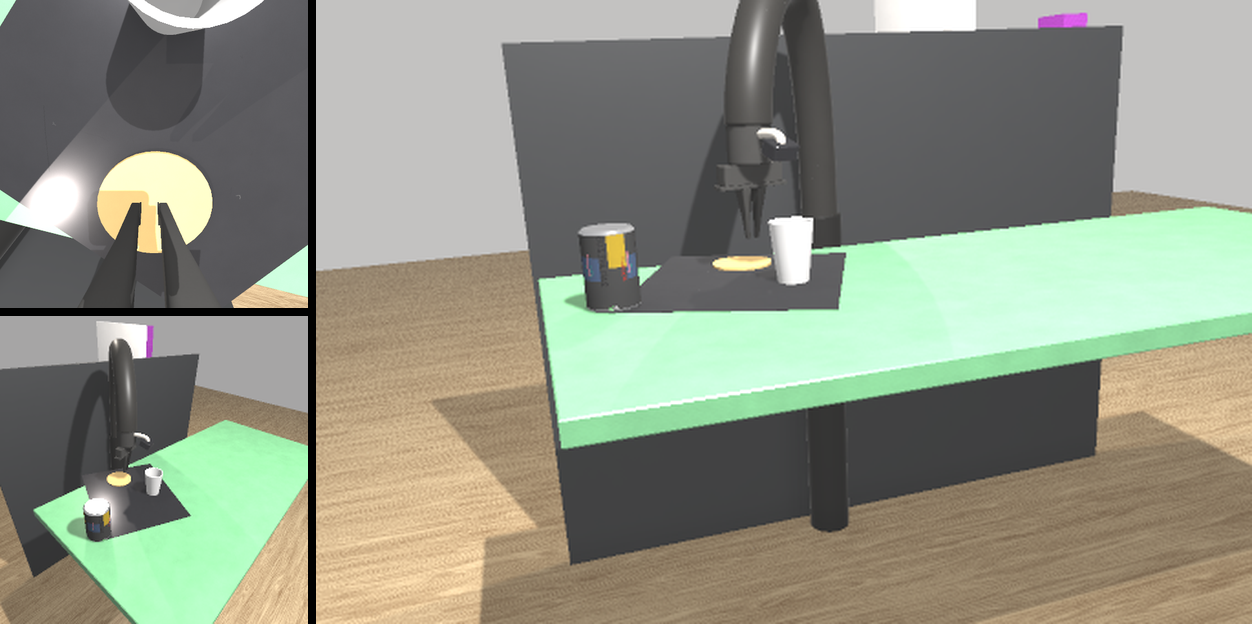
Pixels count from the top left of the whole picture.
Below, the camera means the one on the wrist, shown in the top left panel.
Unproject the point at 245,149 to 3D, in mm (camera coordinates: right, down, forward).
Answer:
(73, -4, 189)

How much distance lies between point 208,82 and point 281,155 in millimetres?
86

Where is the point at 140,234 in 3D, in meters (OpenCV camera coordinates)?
(-0.012, 0.072, 0.209)

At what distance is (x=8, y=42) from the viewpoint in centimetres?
15.8

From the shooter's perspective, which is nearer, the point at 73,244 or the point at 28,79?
the point at 28,79

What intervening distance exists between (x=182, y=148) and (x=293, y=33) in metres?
0.11

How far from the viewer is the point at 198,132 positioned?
0.18 metres

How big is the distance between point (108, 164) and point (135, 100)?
5.6 cm

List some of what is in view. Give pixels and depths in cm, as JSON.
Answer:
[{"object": "coaster", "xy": [151, 188], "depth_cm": 19.4}]

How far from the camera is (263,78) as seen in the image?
0.17 meters

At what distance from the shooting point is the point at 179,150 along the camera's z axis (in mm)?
188

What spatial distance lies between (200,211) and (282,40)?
0.464ft

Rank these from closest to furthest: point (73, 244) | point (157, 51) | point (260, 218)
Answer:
point (157, 51) < point (260, 218) < point (73, 244)

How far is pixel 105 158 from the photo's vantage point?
0.19 m

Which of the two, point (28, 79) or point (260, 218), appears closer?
point (28, 79)

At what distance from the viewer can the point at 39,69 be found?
0.16 metres

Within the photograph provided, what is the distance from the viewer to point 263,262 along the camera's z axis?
22.9cm

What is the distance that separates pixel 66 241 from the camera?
60.2 cm
